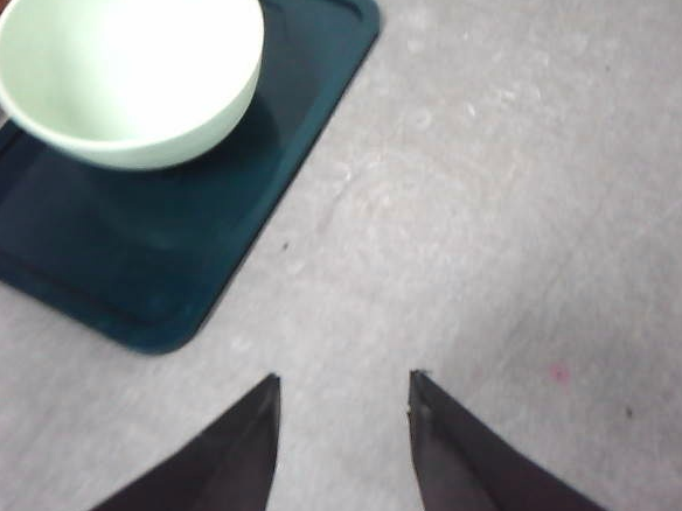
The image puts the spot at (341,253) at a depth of 29 centimetres.
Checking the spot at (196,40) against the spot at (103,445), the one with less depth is the spot at (103,445).
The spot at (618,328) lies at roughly 28 centimetres from the camera.
